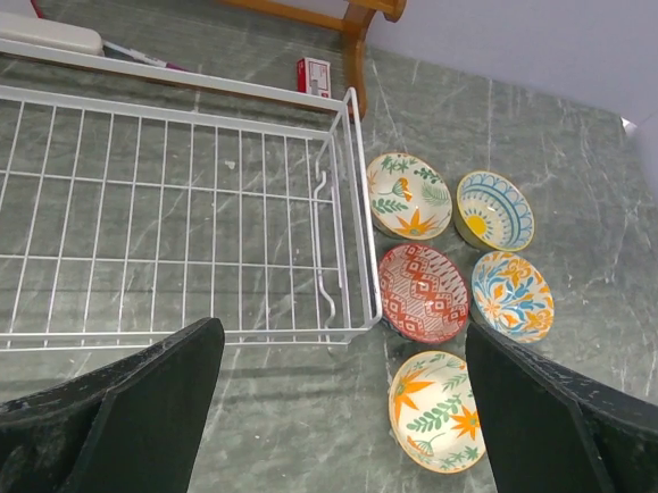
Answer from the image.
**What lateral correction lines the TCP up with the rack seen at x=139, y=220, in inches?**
left: 8.9 inches

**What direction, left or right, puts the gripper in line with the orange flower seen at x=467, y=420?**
right

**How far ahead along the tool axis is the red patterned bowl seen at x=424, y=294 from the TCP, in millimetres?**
about 254 millimetres

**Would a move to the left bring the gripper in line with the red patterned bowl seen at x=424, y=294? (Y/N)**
N

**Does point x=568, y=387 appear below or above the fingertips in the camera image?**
below

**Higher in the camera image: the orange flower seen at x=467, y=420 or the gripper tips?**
the gripper tips

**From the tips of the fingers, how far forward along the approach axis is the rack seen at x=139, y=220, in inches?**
about 10.4 inches

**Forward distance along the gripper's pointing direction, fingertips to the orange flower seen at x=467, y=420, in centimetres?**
about 11.1 centimetres

